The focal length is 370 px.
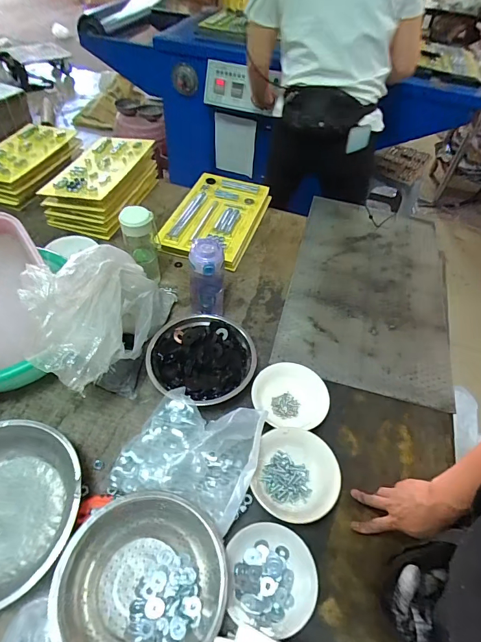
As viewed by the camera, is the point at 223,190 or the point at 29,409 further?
the point at 223,190

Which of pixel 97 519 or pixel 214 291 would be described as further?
pixel 214 291

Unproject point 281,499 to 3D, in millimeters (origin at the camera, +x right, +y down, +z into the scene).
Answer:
(66, 292, 612)

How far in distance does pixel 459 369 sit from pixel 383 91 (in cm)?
146.5

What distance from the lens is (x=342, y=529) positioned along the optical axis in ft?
2.000

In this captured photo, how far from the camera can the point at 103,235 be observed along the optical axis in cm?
106.8

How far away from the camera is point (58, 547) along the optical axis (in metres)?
0.537

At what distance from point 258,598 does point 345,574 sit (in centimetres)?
14.3

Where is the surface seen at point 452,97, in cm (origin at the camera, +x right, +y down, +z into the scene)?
(82.3, -86.5, 144.9)

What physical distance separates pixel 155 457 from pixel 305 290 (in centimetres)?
55.1

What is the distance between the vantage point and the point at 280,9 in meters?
1.059

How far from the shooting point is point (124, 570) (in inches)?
20.73

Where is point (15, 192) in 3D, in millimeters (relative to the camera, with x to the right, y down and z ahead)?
(-663, -377, 1101)

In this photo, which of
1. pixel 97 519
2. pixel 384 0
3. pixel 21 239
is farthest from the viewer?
pixel 384 0

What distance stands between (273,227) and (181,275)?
1.159 feet

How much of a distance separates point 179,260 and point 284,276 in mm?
288

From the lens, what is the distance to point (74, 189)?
3.223 ft

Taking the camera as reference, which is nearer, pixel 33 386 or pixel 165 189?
pixel 33 386

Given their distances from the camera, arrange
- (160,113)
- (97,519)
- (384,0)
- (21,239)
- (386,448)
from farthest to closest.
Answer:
(160,113), (384,0), (21,239), (386,448), (97,519)

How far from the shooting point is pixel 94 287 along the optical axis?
649 millimetres

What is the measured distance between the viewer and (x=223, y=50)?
5.360ft

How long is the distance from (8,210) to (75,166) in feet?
0.851

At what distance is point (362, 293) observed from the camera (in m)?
0.962
